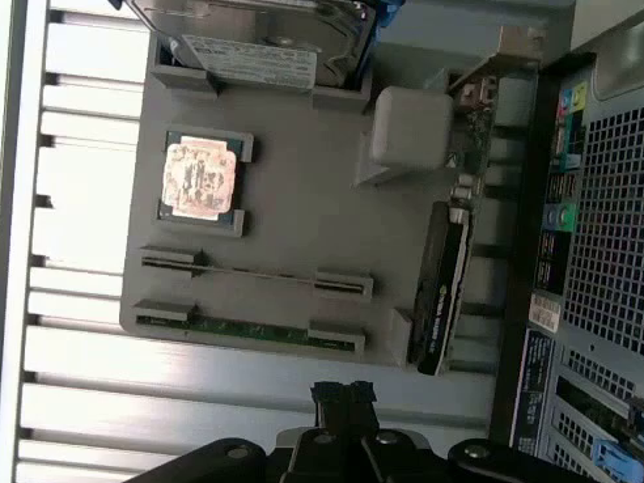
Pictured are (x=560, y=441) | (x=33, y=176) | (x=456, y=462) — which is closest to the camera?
(x=456, y=462)

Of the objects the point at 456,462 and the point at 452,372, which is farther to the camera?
the point at 452,372

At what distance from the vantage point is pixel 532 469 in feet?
0.311

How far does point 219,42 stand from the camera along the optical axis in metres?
0.234

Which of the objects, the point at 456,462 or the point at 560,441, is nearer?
the point at 456,462

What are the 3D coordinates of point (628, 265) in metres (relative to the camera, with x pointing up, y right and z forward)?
(-0.011, 0.140, 0.235)

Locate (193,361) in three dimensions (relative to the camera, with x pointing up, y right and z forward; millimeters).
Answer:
(-82, -87, 348)

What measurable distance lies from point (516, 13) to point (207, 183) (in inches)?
8.96

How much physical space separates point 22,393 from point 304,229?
225 millimetres

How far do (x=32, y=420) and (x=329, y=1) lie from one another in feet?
1.105

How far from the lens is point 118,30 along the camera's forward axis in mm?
332

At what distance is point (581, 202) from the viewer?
0.282 metres

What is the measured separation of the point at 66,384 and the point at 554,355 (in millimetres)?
327

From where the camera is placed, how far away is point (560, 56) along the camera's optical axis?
0.291 m

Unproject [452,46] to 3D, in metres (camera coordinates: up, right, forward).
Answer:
(0.127, 0.085, 0.334)

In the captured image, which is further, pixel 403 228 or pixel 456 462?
pixel 403 228

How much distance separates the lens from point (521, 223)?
1.081 feet

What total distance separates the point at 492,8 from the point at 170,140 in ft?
0.733

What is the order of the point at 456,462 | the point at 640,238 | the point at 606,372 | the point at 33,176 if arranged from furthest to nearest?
the point at 33,176, the point at 606,372, the point at 640,238, the point at 456,462

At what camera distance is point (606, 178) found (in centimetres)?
26.3

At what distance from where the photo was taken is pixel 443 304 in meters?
0.264

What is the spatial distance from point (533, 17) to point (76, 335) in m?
0.370

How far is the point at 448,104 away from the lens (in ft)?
0.636
